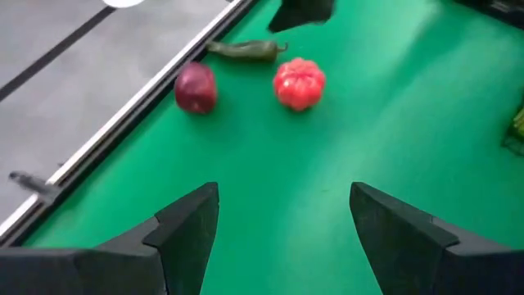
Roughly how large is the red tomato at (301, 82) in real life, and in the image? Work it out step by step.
Physical span ≈ 7.7 cm
Opposite edges: (277, 94), (322, 72)
Span in the image = √((322 - 277)² + (94 - 72)²) = 50 px
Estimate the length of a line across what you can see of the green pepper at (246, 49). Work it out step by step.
Physical span ≈ 13.0 cm
Opposite edges: (206, 48), (280, 51)
Span in the image = √((280 - 206)² + (51 - 48)²) = 74 px
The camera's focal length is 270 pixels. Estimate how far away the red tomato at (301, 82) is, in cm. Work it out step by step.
Distance from the camera = focal length · physical span / span in the image = 270 · 7.7 / 50 = 41.6 cm
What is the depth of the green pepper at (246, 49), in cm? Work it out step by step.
Distance from the camera = focal length · physical span / span in the image = 270 · 13.0 / 74 = 47.4 cm
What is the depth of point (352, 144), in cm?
42.3
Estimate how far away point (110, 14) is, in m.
1.67
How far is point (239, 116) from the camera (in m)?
0.44
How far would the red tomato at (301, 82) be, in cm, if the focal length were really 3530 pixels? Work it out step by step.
Distance from the camera = focal length · physical span / span in the image = 3530 · 7.7 / 50 = 543.6 cm
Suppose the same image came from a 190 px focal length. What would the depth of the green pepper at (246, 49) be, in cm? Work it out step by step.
Distance from the camera = focal length · physical span / span in the image = 190 · 13.0 / 74 = 33.4 cm
